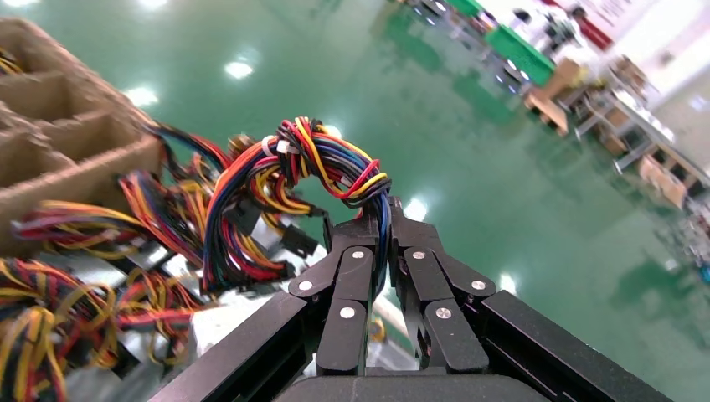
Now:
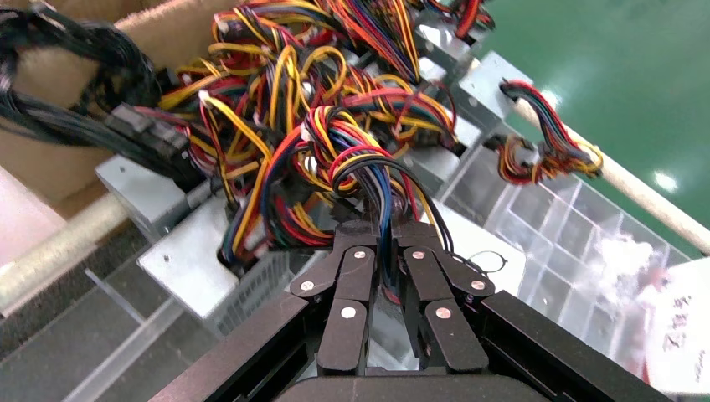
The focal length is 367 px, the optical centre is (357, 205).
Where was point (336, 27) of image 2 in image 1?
[140, 230]
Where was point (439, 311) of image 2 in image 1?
on the gripper
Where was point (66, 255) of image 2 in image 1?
out of view
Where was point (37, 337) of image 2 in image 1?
out of view
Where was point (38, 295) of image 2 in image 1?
out of view
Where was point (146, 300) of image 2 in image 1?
out of view
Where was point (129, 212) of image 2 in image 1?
out of view
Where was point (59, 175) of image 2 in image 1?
out of view
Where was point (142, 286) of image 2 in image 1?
out of view
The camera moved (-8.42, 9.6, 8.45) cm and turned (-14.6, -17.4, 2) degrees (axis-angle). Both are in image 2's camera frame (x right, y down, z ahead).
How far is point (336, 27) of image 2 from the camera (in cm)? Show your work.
Match in image 1: (140, 230)
Lens distortion: small
With the camera's turn undone = (140, 230) rotated by (14.6, 17.4, -2) degrees = (269, 143)
Parallax in y = 143 - 27 = 116 px
Pixels from centre = 143 - 205 = -62 px
Depth = (focal length * move down - pixels from centre * move ahead) / parallax = (367 * 9.6 - (-62) * 8.45) / 116 = (3523.2 - (-523.9)) / 116 = 4047.1 / 116 = 34.9 cm
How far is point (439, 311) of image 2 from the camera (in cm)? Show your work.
Match in image 1: it moves with the camera, so can't triangulate
Depth by eye: about 9.0 cm
